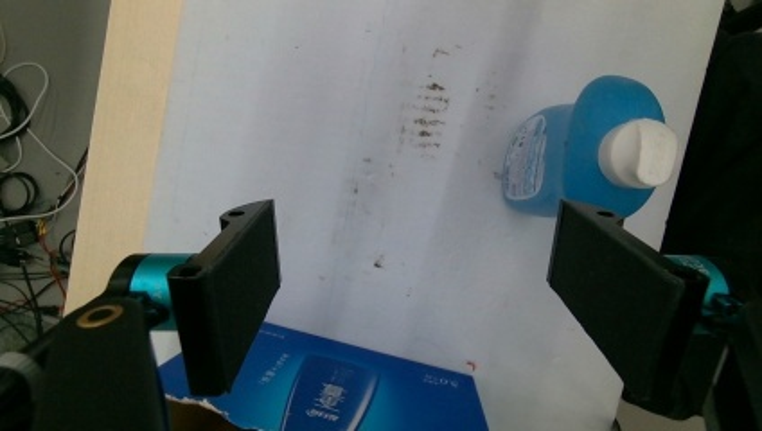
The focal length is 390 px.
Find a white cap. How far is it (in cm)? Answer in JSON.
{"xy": [638, 146], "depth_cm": 17.5}
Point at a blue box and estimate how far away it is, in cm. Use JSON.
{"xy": [315, 383], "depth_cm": 30.6}
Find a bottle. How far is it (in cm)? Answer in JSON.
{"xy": [592, 155], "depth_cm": 20.2}
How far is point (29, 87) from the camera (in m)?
1.13
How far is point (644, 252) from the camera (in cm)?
7.5
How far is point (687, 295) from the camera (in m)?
0.07
